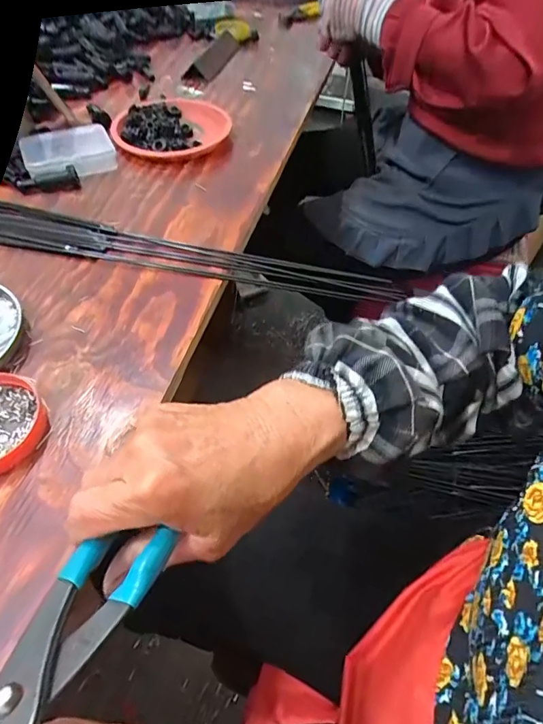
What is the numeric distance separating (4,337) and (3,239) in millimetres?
144

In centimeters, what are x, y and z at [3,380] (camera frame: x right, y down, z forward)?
(-20.8, 1.5, 35.3)

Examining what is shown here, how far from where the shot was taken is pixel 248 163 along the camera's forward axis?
0.57m

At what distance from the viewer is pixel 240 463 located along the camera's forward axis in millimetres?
218

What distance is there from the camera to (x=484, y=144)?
0.65 meters

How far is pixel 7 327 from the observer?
385 mm

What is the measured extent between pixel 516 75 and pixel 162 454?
1.822 feet

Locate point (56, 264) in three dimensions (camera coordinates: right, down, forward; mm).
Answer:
(-214, -98, 454)

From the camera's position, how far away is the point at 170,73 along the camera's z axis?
733 mm

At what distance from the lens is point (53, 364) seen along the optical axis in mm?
376

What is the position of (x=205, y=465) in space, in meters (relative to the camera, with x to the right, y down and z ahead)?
(-0.031, 0.048, 0.211)

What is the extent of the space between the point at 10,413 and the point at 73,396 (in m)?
0.04

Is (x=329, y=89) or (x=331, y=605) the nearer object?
(x=331, y=605)

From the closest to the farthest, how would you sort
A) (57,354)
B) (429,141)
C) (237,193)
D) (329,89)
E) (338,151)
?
(57,354) < (237,193) < (429,141) < (338,151) < (329,89)

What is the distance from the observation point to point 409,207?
30.10 inches

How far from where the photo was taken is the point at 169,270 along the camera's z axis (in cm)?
45.1

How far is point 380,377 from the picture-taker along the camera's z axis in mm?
255

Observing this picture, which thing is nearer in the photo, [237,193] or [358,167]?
[237,193]

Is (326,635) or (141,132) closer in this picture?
(326,635)

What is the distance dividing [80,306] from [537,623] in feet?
1.31

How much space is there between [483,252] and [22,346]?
721 mm

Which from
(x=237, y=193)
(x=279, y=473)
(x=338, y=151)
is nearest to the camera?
(x=279, y=473)

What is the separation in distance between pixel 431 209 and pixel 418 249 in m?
0.07
